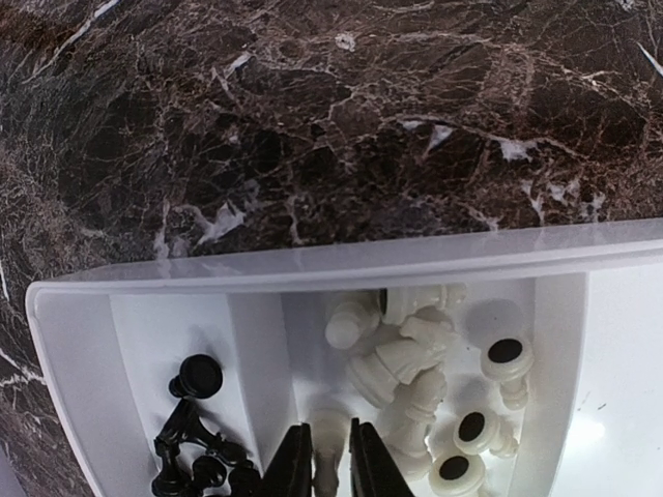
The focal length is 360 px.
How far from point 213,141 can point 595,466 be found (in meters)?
0.19

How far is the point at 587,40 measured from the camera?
79 mm

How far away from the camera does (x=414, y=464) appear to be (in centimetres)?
9.8

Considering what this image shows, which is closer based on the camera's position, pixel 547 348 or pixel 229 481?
pixel 547 348

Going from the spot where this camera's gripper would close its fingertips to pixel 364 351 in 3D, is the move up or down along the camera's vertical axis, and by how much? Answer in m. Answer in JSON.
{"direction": "up", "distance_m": 0.026}

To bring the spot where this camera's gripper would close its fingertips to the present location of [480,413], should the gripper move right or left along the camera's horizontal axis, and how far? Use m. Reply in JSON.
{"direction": "right", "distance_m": 0.046}

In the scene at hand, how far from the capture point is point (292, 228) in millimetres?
110

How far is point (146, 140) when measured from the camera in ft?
0.39

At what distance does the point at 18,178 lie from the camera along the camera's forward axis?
147mm

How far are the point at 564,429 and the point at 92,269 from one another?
0.641 feet

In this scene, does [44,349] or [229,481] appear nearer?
[44,349]

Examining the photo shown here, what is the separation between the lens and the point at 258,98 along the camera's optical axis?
0.353 feet

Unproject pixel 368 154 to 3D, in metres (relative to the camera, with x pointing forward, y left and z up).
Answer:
(0.102, -0.014, 0.028)

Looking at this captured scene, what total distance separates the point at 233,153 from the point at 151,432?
0.409 feet

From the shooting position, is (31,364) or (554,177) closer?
(554,177)

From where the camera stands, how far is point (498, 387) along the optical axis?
0.316ft

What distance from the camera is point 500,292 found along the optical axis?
0.09m

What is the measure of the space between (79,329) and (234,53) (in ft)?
0.38

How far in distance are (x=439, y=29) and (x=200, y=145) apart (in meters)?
0.09

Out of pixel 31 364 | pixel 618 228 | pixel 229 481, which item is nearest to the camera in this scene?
pixel 618 228

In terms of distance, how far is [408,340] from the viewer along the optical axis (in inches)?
3.73

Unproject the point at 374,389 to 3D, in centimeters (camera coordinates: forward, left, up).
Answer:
(9.5, -1.5, -4.0)

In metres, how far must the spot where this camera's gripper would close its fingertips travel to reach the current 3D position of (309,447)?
0.02

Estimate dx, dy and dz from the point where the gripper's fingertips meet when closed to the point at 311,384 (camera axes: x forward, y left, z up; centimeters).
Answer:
(1.7, 0.6, 1.0)

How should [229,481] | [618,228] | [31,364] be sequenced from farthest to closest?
[31,364]
[229,481]
[618,228]

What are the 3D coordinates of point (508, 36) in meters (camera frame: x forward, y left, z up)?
(0.086, -0.058, 0.066)

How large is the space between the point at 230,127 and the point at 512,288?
0.333 feet
